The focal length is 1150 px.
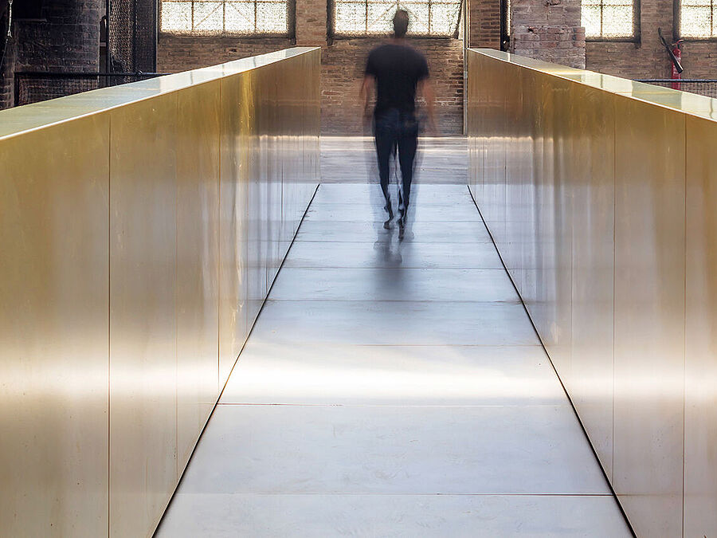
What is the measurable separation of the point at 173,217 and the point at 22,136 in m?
1.53

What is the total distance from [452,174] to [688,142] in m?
9.88

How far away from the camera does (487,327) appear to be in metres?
6.06

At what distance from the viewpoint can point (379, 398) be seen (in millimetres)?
4804

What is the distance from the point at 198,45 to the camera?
20759mm

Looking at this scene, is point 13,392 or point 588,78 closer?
point 13,392

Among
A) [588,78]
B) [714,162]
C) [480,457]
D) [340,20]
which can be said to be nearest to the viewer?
[714,162]

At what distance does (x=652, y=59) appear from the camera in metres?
21.6

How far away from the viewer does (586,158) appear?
14.0 ft

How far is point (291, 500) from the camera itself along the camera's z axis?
3708mm

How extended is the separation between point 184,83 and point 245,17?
17296 mm

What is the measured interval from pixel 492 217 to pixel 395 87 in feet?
3.99

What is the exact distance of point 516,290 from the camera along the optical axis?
6.92 meters

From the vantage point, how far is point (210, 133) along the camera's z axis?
171 inches

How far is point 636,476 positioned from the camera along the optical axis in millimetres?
3384

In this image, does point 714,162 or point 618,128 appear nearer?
point 714,162

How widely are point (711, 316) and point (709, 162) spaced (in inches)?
13.4

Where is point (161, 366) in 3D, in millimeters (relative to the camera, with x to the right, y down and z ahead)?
(-581, 287, 3407)

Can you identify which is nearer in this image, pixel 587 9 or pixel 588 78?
pixel 588 78

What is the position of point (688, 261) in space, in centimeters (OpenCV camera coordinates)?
(78, -2, 269)

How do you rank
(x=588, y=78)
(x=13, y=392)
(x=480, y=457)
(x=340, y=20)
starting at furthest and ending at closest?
(x=340, y=20) > (x=588, y=78) > (x=480, y=457) > (x=13, y=392)

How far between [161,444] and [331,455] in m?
0.84

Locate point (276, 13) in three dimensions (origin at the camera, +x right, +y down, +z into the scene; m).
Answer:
(-1.47, -4.60, 20.79)
